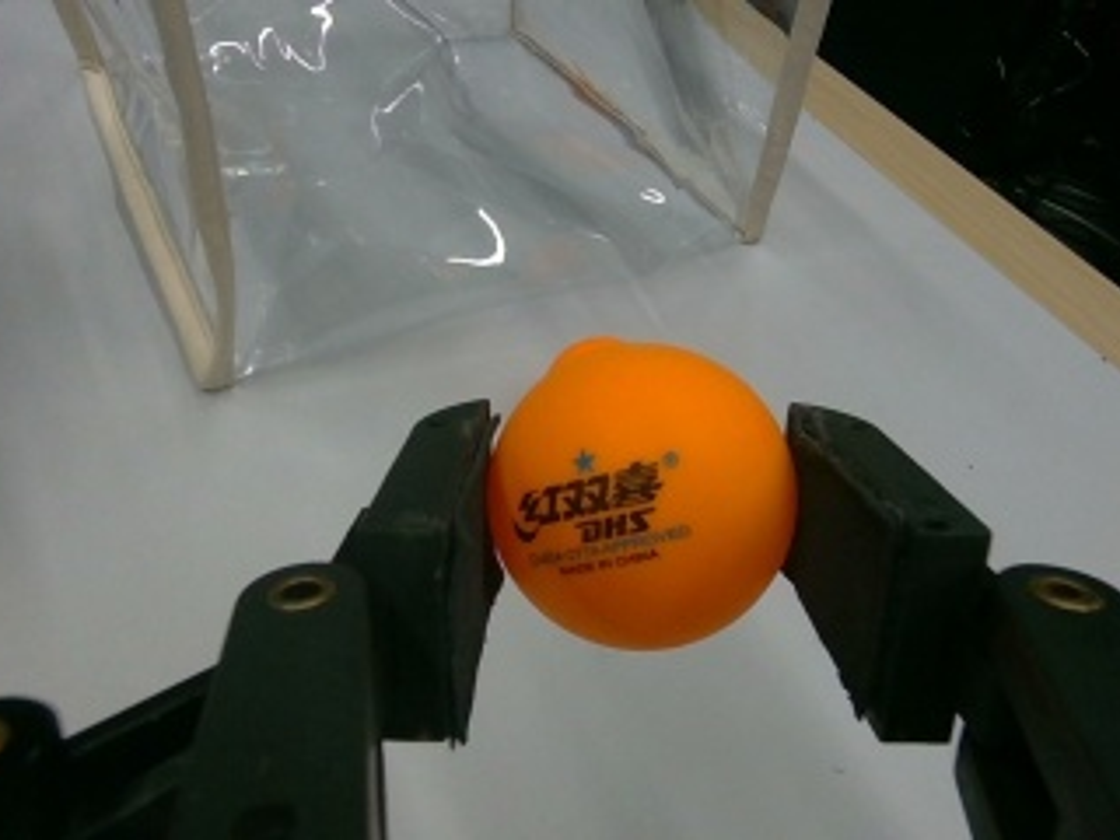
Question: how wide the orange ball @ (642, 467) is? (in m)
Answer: 0.031 m

